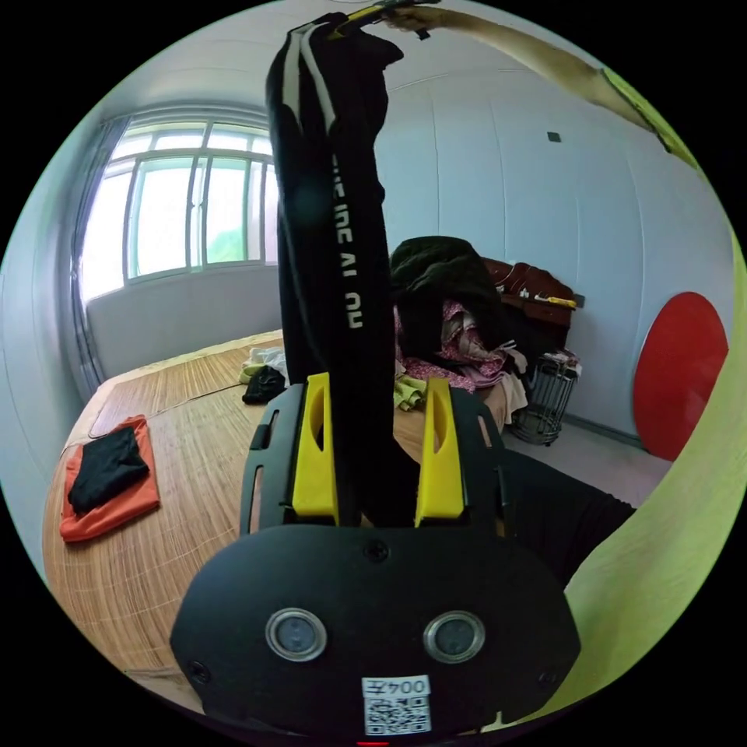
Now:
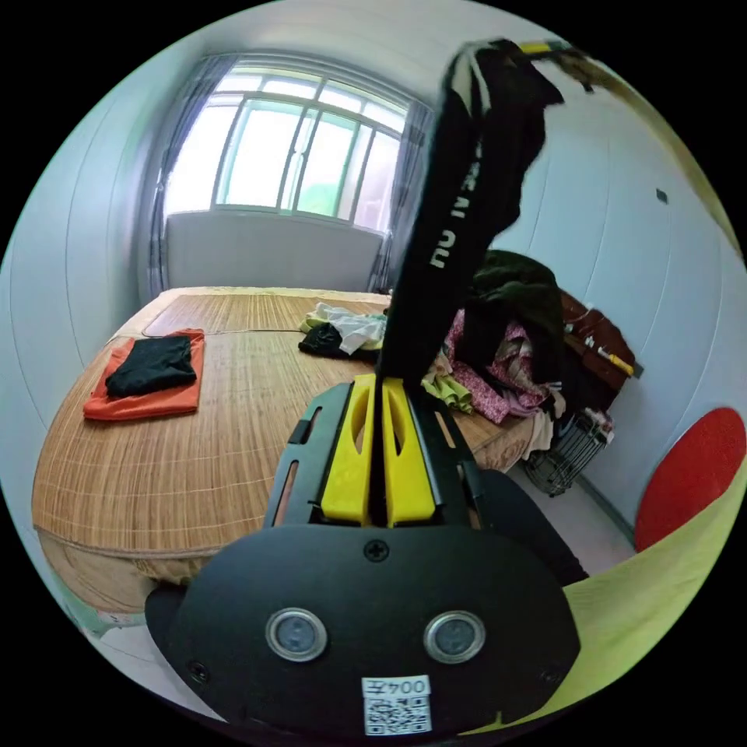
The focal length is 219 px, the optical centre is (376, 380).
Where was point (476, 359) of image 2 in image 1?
[424, 350]
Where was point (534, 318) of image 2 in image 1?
[466, 290]
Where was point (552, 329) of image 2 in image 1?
[486, 294]
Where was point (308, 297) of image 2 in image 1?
[241, 347]
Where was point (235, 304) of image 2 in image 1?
[170, 377]
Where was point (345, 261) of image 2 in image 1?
[268, 300]
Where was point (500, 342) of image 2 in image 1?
[442, 325]
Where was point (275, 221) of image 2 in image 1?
[189, 280]
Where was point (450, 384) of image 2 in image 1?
[408, 383]
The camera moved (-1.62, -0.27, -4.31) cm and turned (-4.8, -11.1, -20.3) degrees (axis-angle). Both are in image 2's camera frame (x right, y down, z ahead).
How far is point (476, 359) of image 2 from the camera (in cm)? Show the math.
In image 1: (424, 350)
Lens distortion: small
Without the rotation = (424, 350) rotated by (4.8, 11.1, 20.3) degrees = (483, 357)
Shift in x = 483 - 476 = 7 px, too small to triangulate
Depth ≈ 76.0 cm
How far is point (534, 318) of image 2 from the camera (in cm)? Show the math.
In image 1: (466, 290)
Lens distortion: too large to triangulate
Depth ≈ 61.6 cm
